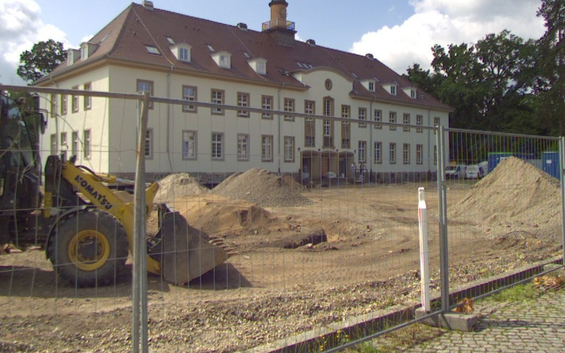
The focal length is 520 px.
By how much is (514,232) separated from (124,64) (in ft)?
111

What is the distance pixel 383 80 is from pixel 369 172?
1353 centimetres

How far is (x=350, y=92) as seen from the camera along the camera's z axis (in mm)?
58582

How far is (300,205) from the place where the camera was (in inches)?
1044

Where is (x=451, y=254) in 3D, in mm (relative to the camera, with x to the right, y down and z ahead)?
(3225, 1444, 10184)

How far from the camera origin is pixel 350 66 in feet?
215

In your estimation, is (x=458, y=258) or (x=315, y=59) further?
(x=315, y=59)

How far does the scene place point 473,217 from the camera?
1899 centimetres

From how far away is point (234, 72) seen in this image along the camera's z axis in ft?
153

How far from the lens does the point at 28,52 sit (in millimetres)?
70807

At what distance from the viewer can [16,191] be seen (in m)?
6.62

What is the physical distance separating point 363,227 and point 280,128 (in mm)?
35902

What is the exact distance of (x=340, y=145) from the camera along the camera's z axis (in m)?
57.5

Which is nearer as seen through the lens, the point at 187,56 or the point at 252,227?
the point at 252,227

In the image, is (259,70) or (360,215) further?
(259,70)

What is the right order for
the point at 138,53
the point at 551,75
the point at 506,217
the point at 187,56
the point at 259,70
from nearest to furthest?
the point at 506,217 → the point at 138,53 → the point at 187,56 → the point at 259,70 → the point at 551,75

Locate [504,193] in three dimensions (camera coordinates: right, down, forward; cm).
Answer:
(772, 55, 1855)

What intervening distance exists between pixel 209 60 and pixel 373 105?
2261 cm

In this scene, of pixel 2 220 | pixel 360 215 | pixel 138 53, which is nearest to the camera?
pixel 2 220

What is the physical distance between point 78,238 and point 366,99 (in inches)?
2207

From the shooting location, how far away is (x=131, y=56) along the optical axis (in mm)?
40098

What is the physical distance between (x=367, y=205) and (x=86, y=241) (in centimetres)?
2099

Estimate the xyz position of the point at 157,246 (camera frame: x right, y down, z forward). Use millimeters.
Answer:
(-1746, 935, 7221)
